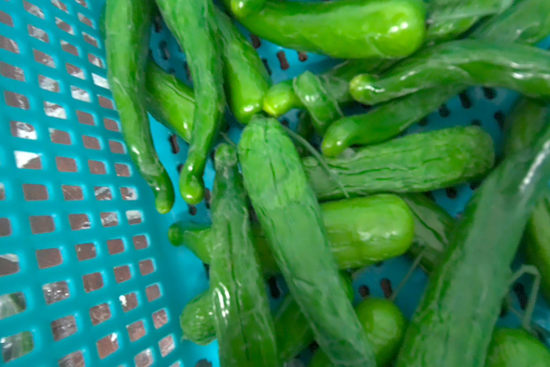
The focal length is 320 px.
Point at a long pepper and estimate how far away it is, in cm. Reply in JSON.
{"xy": [242, 283], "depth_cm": 10.6}
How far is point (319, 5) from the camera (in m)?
0.123
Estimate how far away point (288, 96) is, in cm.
12.7
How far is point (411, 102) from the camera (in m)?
0.122
